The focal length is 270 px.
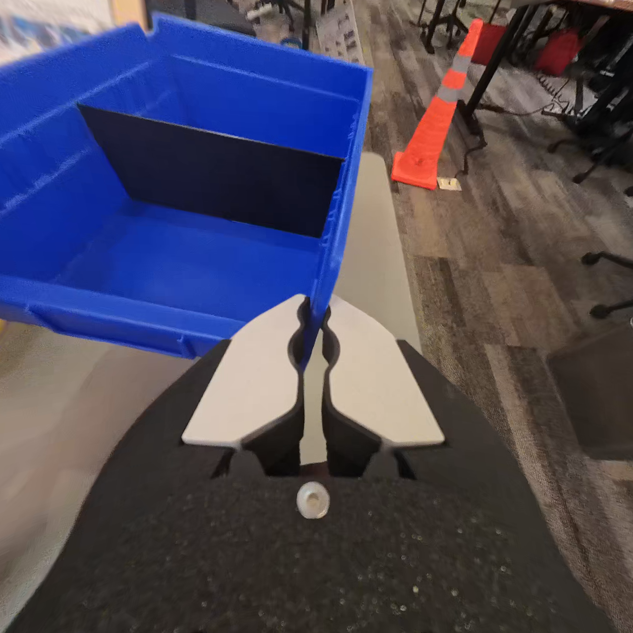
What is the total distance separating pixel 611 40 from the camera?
306.8 centimetres

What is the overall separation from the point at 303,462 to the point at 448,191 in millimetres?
1948

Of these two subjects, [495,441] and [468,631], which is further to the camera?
[495,441]

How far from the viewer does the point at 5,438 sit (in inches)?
10.30

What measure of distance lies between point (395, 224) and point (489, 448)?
19.13 inches

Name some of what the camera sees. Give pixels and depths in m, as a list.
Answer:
- orange cone [435, 113]: 1.463 m

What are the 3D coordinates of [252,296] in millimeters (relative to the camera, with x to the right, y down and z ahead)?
(-49, -16, 204)

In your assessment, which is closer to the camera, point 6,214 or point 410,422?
point 410,422

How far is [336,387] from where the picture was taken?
76 mm

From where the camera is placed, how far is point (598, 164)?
6.340ft

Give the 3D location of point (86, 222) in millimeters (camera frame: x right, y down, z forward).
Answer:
(-176, -72, 204)

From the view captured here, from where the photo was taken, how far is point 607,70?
3181 millimetres

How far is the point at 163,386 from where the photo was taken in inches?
11.93

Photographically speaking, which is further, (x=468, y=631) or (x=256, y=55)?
(x=256, y=55)

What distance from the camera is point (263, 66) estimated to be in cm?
25.6

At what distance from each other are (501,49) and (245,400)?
2999mm

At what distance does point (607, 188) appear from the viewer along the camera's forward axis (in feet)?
6.429

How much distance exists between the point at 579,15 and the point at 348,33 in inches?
132.91
